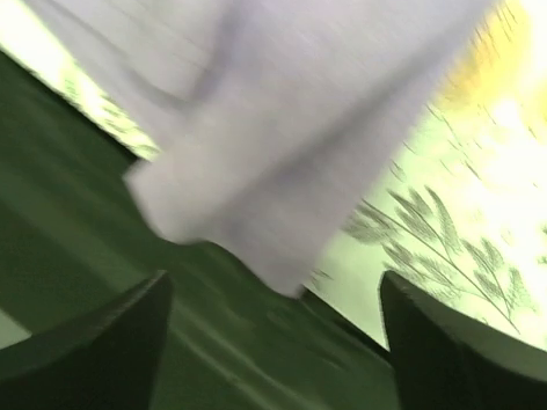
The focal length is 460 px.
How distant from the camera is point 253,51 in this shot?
177mm

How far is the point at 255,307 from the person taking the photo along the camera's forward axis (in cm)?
20.4

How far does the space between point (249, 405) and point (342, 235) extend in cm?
10.0

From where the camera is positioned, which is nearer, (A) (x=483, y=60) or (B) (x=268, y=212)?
(A) (x=483, y=60)

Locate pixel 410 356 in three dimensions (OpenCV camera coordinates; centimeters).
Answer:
(3.5, 3.9, 11.5)

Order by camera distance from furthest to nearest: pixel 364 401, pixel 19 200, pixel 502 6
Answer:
1. pixel 19 200
2. pixel 364 401
3. pixel 502 6

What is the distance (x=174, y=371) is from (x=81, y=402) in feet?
0.490

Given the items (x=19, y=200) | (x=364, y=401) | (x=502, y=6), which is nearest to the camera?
(x=502, y=6)

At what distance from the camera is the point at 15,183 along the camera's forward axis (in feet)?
0.731

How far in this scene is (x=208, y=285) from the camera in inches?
8.19

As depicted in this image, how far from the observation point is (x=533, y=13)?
150mm

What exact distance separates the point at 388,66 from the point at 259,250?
90 mm

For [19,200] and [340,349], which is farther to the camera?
[19,200]

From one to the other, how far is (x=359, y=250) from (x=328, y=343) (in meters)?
0.046

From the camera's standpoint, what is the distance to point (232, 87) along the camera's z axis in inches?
7.19

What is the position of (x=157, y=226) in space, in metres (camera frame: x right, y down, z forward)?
(-0.050, 0.009, 0.196)

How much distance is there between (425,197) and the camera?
17.3 centimetres

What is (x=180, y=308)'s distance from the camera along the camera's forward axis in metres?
0.215

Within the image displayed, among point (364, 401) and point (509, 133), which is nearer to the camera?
point (509, 133)

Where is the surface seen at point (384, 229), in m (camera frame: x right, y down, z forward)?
(0.044, 0.010, 0.180)

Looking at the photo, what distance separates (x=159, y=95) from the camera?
191mm

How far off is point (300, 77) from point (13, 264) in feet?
0.581

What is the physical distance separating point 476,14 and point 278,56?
70 mm
